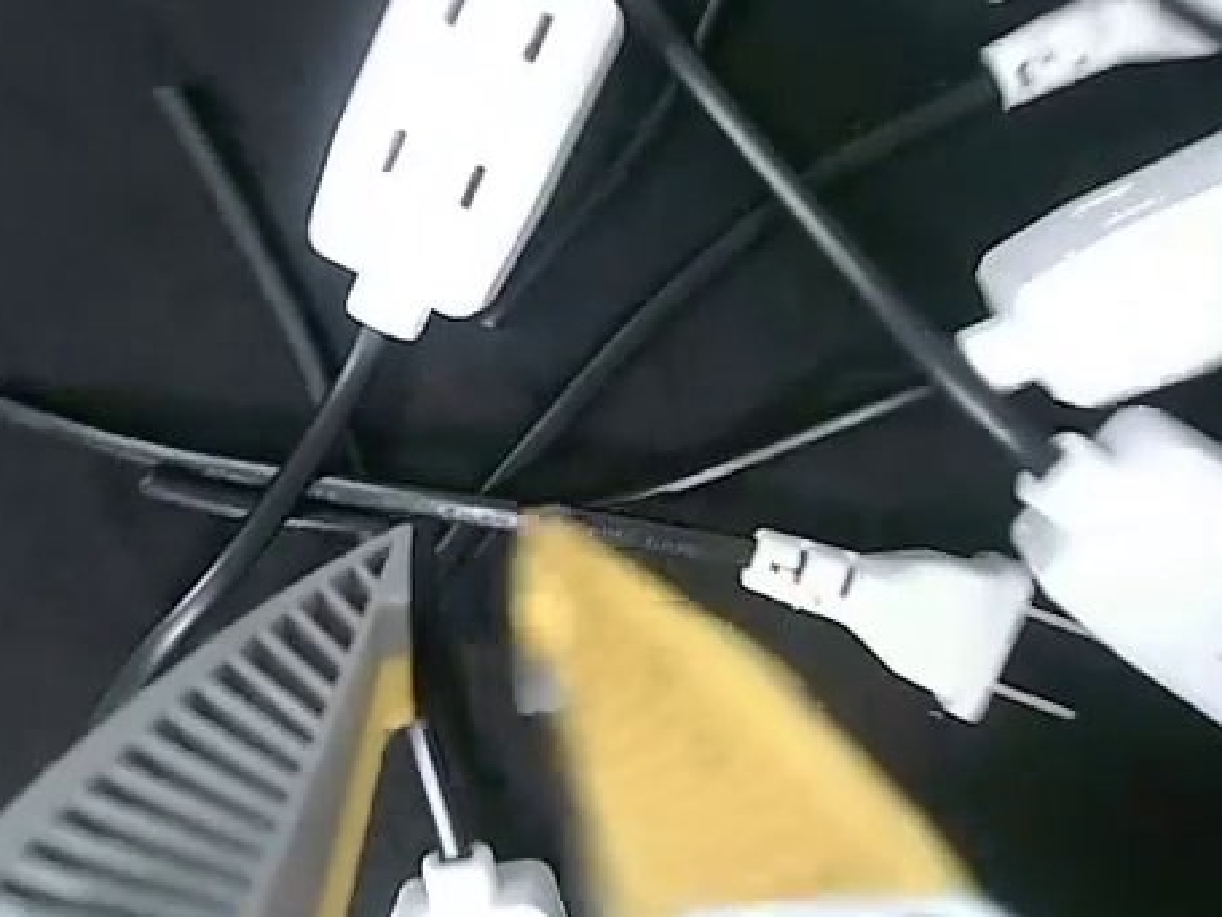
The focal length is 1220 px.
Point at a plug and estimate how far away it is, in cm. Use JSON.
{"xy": [497, 44], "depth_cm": 15.6}
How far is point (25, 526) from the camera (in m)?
0.20
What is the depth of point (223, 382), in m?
0.19
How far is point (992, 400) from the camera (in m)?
0.16
